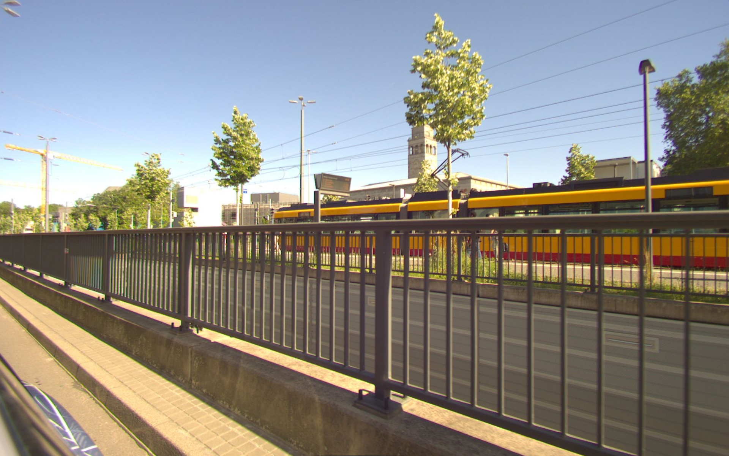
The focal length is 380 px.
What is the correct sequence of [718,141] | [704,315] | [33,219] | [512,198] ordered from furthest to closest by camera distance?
[33,219], [718,141], [512,198], [704,315]

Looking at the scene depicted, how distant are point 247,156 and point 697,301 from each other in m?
14.7

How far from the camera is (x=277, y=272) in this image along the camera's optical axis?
1187 centimetres

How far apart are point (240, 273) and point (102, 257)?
26.0 feet

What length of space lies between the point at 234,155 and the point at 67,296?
37.7 feet

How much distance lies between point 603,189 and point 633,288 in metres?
8.43

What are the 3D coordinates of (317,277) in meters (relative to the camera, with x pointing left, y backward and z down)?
(1.14, -10.61, 1.38)

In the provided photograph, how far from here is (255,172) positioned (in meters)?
16.5

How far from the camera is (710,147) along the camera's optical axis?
41795 millimetres

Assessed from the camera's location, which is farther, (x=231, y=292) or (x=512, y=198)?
(x=512, y=198)

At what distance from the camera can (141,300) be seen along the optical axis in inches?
777

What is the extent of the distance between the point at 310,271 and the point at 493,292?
17.5ft

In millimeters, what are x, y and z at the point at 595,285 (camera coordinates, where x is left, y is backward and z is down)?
(-4714, -7535, 1139)

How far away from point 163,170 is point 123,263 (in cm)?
2101

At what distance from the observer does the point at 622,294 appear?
6875 mm

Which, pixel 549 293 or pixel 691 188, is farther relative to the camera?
pixel 691 188

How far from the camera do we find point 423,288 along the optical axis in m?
8.42

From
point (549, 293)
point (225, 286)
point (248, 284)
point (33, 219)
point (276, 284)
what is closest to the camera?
point (549, 293)

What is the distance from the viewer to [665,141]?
43.1 metres

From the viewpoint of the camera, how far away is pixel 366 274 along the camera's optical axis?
1025 cm

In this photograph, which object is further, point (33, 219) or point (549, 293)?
point (33, 219)

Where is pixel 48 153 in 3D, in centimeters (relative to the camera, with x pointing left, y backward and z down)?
(4244, -5181, -967)

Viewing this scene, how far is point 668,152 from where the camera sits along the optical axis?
140 ft
